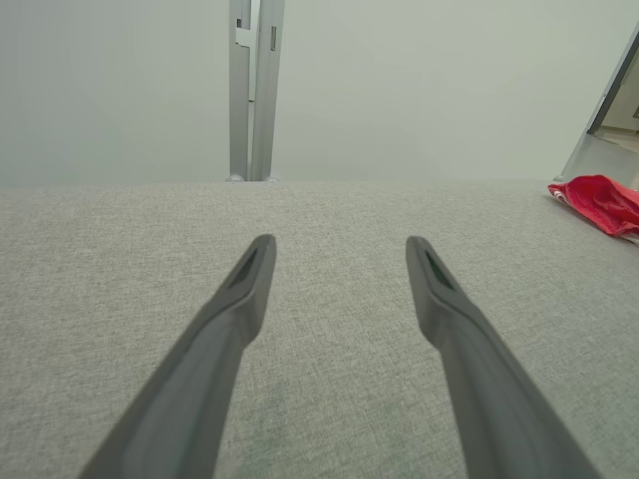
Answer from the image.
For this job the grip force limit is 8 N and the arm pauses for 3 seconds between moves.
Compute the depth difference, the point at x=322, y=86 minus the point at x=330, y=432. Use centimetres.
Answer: about 45.7 centimetres
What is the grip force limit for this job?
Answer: The grip force limit is 8 N.
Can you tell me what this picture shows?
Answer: Two grey gripper fingers reach over a light grey textured surface, with a pale wall and metal uprights behind and a piece of red fabric off to the right.
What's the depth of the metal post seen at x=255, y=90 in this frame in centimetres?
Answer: about 56.1 centimetres
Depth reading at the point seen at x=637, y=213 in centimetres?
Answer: about 32.3 centimetres
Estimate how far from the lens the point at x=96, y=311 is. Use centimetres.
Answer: about 16.1 centimetres
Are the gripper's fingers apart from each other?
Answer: Yes, they're apart.
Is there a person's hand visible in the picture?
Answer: No, there isn't.
